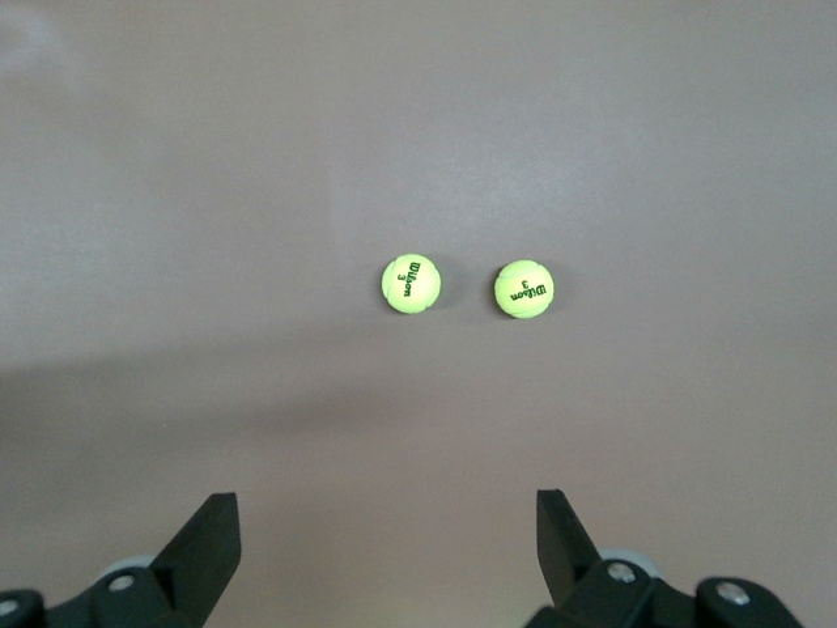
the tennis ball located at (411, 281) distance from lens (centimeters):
56.7
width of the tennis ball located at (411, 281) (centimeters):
6.6
